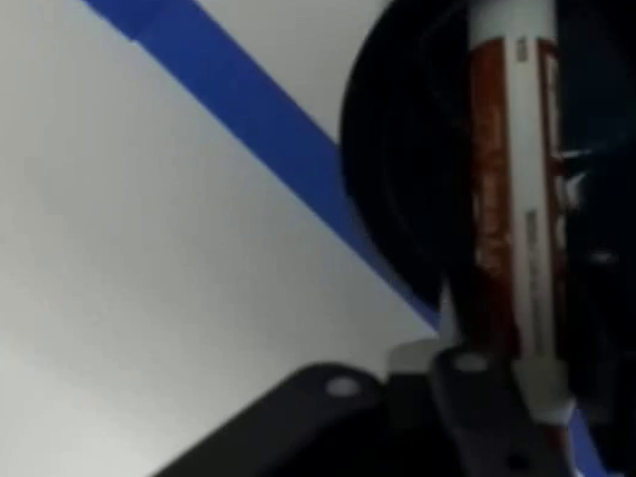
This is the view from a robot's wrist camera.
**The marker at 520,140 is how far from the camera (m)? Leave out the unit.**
0.162

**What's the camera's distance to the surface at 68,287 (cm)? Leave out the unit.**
32.8

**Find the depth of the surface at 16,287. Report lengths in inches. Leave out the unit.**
13.0

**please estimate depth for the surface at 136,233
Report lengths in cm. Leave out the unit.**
31.1

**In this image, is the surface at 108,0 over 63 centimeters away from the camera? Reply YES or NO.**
NO

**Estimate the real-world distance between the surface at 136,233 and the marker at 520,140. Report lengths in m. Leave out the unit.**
0.181

